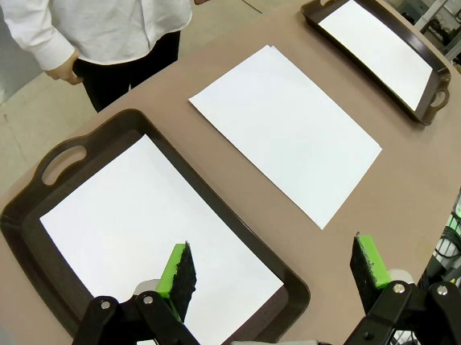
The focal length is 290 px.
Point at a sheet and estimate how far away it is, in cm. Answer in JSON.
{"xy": [399, 67], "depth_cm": 63.9}
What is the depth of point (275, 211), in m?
0.431
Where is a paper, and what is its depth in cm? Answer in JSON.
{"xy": [270, 111], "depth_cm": 49.7}
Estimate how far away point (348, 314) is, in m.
0.394
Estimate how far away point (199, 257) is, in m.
0.374
